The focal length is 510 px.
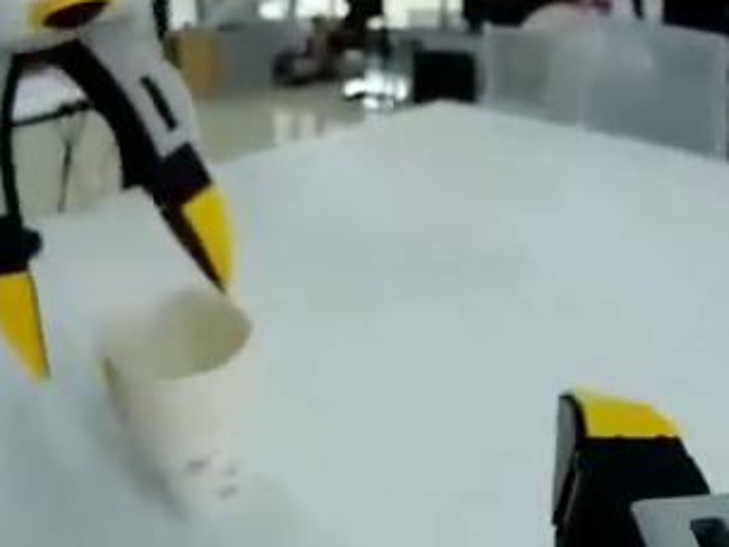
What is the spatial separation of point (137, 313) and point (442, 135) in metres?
0.846

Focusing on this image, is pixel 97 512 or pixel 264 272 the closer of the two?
pixel 97 512

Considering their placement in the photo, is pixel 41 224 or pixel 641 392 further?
pixel 41 224

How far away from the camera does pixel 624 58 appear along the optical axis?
38.89 inches

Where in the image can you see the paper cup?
(183, 394)

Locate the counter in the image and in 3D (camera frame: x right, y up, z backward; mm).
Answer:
[543, 286], at (177, -18, -484)

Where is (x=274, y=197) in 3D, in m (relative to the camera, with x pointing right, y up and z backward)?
(-0.120, 0.101, -0.673)

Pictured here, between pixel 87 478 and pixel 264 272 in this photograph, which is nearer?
pixel 87 478

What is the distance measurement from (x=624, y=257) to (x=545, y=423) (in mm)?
291

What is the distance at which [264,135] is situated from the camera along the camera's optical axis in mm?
3987

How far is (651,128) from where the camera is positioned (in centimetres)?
99.3

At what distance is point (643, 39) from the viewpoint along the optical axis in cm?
94.7

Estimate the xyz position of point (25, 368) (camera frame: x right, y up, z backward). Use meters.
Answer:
(-0.261, -0.088, -0.336)

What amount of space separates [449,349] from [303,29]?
5.845 meters

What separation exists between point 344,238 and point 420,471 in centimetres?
32.5

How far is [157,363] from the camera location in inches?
9.10

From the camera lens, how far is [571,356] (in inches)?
15.40

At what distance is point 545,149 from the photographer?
0.897 meters

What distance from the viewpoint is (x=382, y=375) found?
373 mm
